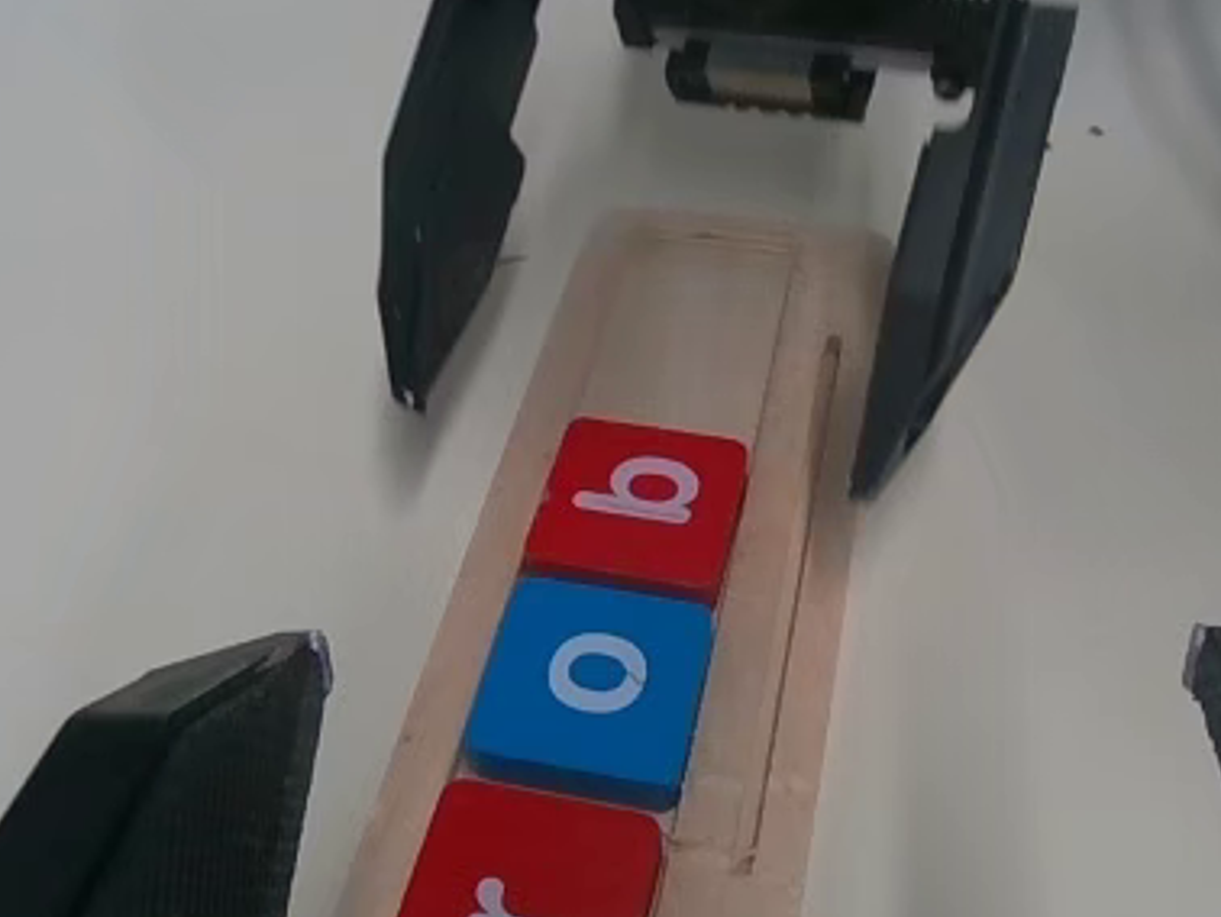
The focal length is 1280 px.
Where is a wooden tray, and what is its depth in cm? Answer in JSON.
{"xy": [699, 324], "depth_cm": 23.4}
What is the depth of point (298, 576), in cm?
20.8
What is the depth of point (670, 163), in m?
0.27
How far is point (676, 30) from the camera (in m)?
0.21
